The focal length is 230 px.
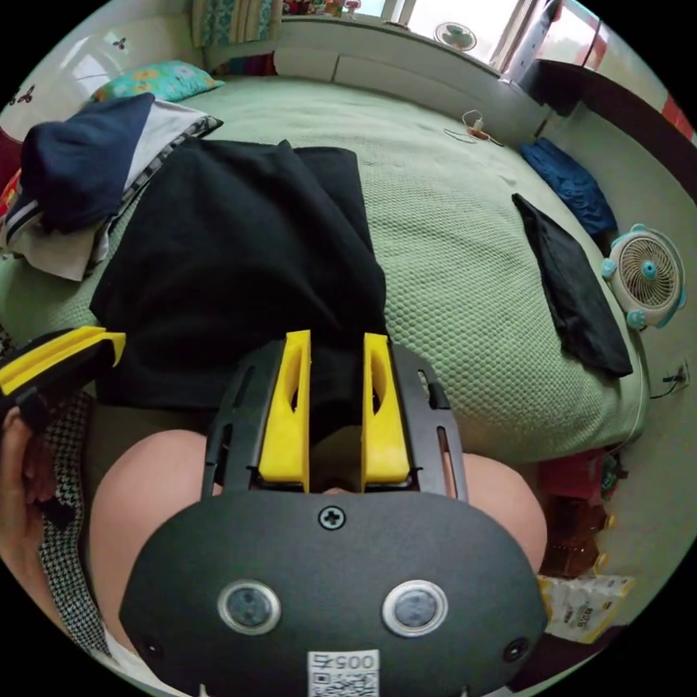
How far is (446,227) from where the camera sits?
265mm

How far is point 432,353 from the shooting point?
194mm

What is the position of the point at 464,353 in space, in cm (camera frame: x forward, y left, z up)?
(19.7, -10.7, -0.5)

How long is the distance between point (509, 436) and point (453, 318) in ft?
0.466

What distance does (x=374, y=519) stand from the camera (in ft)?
0.150

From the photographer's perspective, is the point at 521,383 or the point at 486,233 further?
the point at 486,233

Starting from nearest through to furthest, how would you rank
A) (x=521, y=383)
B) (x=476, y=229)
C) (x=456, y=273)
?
(x=521, y=383)
(x=456, y=273)
(x=476, y=229)

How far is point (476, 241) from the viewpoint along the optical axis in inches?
10.39

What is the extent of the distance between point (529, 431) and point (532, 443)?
2.6 cm

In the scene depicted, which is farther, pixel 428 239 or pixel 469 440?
pixel 428 239

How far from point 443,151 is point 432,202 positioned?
0.309 m

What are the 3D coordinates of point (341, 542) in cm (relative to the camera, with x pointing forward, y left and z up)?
(4.1, 0.1, -4.4)

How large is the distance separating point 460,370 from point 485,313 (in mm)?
77

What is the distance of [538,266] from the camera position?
0.279m

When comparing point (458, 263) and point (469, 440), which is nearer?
point (469, 440)

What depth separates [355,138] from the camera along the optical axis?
332mm

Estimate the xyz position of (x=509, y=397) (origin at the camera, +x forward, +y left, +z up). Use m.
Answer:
(0.193, -0.160, -0.050)

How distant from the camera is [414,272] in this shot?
0.729ft

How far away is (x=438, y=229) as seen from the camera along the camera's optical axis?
10.28 inches

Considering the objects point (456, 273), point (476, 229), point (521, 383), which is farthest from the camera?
point (476, 229)

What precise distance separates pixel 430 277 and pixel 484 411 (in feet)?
0.473

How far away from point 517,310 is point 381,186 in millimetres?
247

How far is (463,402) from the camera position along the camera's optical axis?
0.189 metres
